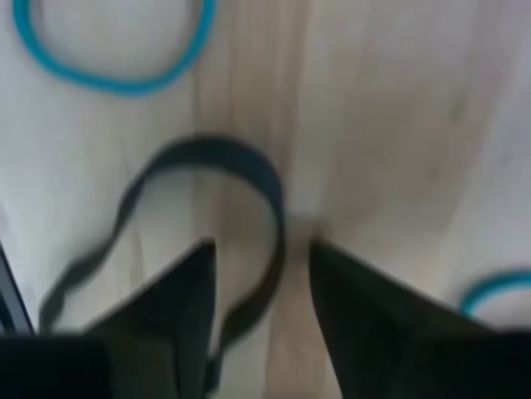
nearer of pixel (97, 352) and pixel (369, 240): pixel (97, 352)
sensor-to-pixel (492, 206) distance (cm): 9.4
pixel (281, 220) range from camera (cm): 9.9
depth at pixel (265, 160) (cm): 9.0
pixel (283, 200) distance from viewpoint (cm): 9.6
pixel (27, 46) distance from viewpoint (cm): 8.1
